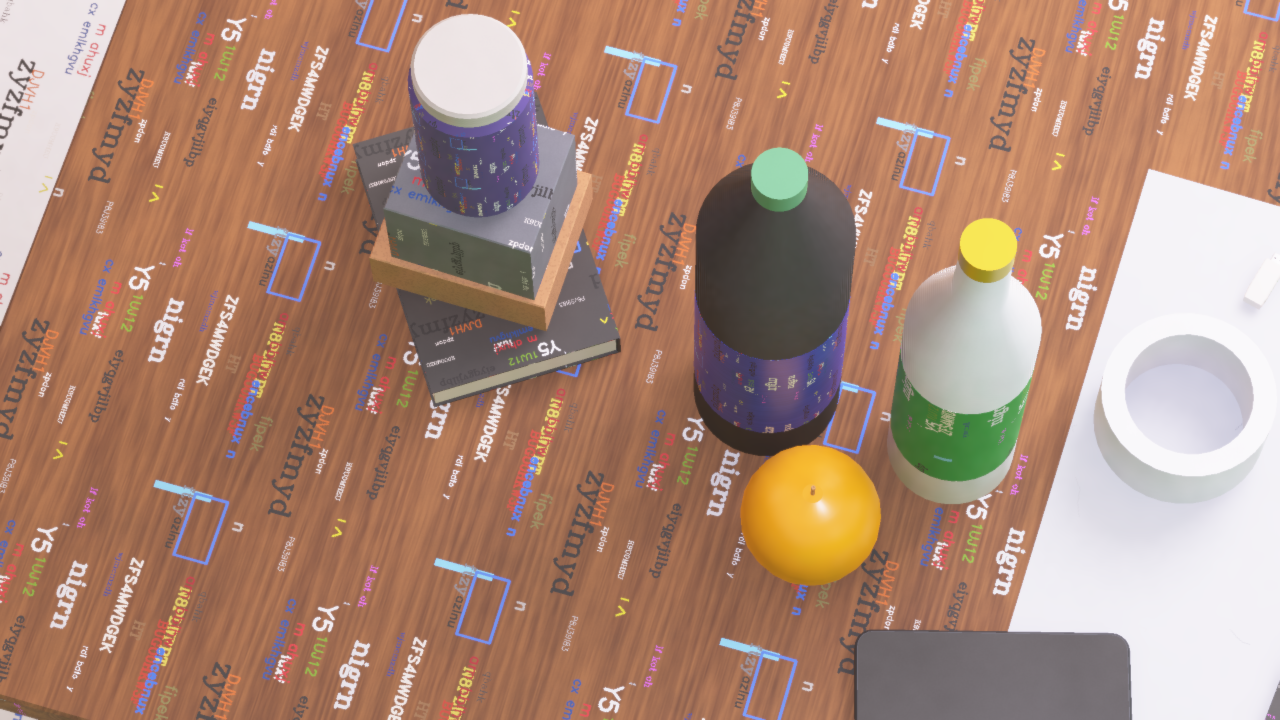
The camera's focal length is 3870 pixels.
Q: What's the depth to the jar at 474,115? Report lengths in cm. Return JSON.
A: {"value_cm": 211}
Q: i need the depth for the bottle at 964,371
Report lengths in cm. Return JSON.
A: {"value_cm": 212}
Q: Measure the jar at 474,115 to the bottle at 964,371, straight line. Report lengths in cm. Return JSON.
A: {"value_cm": 30}
Q: depth from camera for the surface at 91,323
Report lengths in cm. Return JSON.
A: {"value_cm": 235}
Q: How far back from the lens is the surface at 664,577? Report lengths in cm. Return JSON.
A: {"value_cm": 229}
